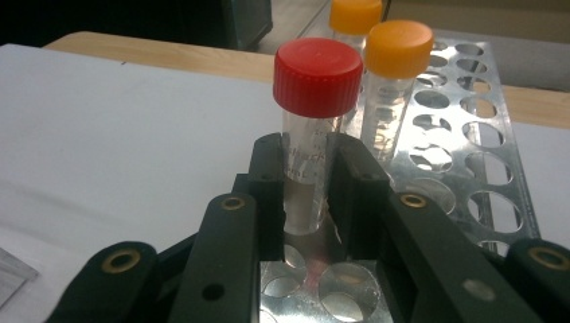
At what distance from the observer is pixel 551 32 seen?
3.637ft

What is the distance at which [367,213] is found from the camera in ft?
0.253

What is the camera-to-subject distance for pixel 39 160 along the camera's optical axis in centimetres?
24.4

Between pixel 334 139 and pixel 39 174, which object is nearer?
pixel 334 139

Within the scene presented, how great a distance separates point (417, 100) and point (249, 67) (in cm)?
26.5

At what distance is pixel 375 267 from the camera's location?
3.33 inches

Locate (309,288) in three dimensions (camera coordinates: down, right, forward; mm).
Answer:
(37, 7, 84)

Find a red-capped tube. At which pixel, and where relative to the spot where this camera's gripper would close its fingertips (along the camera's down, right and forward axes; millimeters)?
[316,86], offset (-21, -2, -54)

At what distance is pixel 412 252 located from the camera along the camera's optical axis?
5.9 cm

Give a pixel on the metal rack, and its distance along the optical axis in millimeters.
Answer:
(471, 155), 133 millimeters

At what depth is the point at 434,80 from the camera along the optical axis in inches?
6.92

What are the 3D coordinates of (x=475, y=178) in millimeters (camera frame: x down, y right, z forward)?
(7, 82, 124)

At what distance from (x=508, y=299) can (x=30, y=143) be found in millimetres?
341

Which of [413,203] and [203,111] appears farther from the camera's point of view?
[203,111]

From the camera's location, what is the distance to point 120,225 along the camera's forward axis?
7.80 inches

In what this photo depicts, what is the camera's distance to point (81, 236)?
0.633ft

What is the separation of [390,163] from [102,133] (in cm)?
25.5

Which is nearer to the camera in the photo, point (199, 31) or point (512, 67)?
point (199, 31)

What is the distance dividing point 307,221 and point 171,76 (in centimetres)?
30.1
